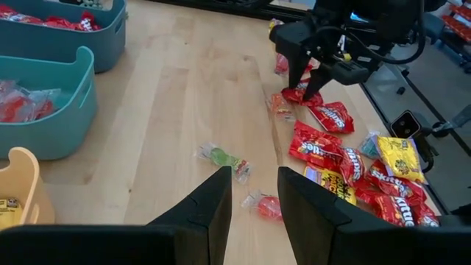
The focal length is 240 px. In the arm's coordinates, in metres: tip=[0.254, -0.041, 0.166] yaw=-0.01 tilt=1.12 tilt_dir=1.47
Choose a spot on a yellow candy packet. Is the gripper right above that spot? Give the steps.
Yellow candy packet: at (396, 149)
Spot straight below the gripper: below the picture
Gap right in the picture ≈ 0.269 m
Gap up in the picture ≈ 0.179 m
Picture right, in the arm's axes = (cos(yaw), sin(yaw)) = (cos(-0.01), sin(-0.01)) = (1.000, -0.010)
Picture up, in the arm's axes = (-sin(yaw), cos(yaw)) = (0.010, 1.000)
Move = gap right * picture right + gap up * picture up = 0.269 * (1.000, -0.010) + 0.179 * (0.010, 1.000) = (0.271, 0.176) m
Goal = tip + move = (0.254, -0.041) + (0.271, 0.176) = (0.525, 0.135) m
Length of the move = sqrt(0.271^2 + 0.176^2) = 0.323 m
Lined up (within 0.02 m)? 0.323 >= 0.02, so no
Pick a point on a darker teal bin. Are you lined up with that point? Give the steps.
Darker teal bin: at (34, 41)
Spot straight below the gripper: below the picture
Gap right in the picture ≈ -0.281 m
Gap up in the picture ≈ 0.262 m
Picture right, in the arm's axes = (cos(yaw), sin(yaw)) = (cos(-0.01), sin(-0.01)) = (1.000, -0.010)
Picture up, in the arm's axes = (-sin(yaw), cos(yaw)) = (0.010, 1.000)
Move = gap right * picture right + gap up * picture up = -0.281 * (1.000, -0.010) + 0.262 * (0.010, 1.000) = (-0.278, 0.265) m
Goal = tip + move = (0.254, -0.041) + (-0.278, 0.265) = (-0.024, 0.224) m
Length of the move = sqrt((-0.278)^2 + 0.265^2) = 0.384 m
Lined up (within 0.02 m)? 0.384 >= 0.02, so no
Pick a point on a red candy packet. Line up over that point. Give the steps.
Red candy packet: at (334, 118)
Spot straight below the gripper: below the picture
Gap right in the picture ≈ 0.187 m
Gap up in the picture ≈ 0.242 m
Picture right, in the arm's axes = (cos(yaw), sin(yaw)) = (cos(-0.01), sin(-0.01)) = (1.000, -0.010)
Picture up, in the arm's axes = (-sin(yaw), cos(yaw)) = (0.010, 1.000)
Move = gap right * picture right + gap up * picture up = 0.187 * (1.000, -0.010) + 0.242 * (0.010, 1.000) = (0.189, 0.240) m
Goal = tip + move = (0.254, -0.041) + (0.189, 0.240) = (0.443, 0.199) m
Length of the move = sqrt(0.189^2 + 0.240^2) = 0.305 m
Lined up to begin with (within 0.02 m)? 0.305 >= 0.02, so no
